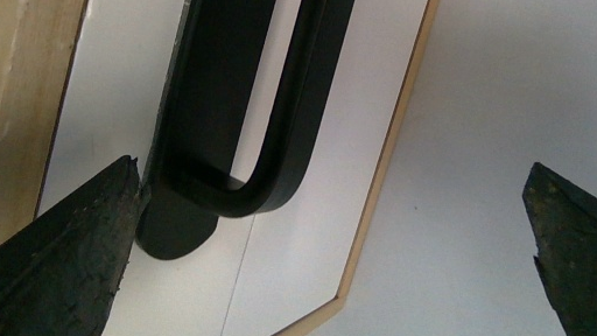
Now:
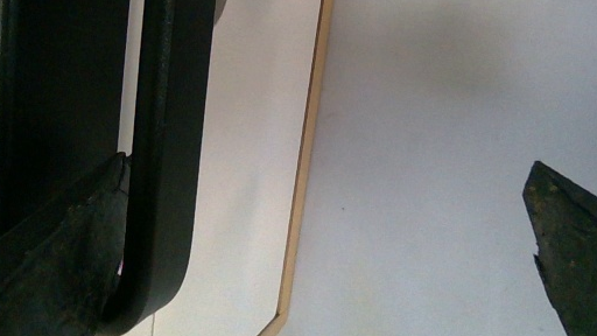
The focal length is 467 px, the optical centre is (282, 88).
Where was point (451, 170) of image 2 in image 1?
hidden
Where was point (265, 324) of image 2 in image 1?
[324, 302]
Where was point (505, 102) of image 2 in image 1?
[595, 127]
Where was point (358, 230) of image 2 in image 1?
[427, 232]
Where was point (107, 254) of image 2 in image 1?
on the gripper
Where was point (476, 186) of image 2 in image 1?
hidden
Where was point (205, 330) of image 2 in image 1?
[277, 281]
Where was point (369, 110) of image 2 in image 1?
[454, 119]
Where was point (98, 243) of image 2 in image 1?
on the gripper
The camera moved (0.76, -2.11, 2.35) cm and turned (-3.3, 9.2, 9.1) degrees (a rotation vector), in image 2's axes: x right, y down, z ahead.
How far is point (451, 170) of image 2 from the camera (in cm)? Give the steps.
In image 1: hidden, so can't triangulate
Depth by eye ≈ 22.2 cm
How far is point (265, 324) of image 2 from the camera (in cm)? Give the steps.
In image 1: (324, 302)
Lens distortion: small
Without the rotation = (324, 302) rotated by (3.3, -9.2, -9.1) degrees = (279, 266)
Parallax in y = 266 - 324 = -58 px
Pixels from centre = 266 - 88 = 178 px
Depth = (focal length × move down - pixels from centre × move ahead) / parallax = (467 × (-2.11) - 178 × 2.35) / (-58) = (-985.37 - 418.3) / (-58) = -1403.67 / (-58) = 24.2 cm
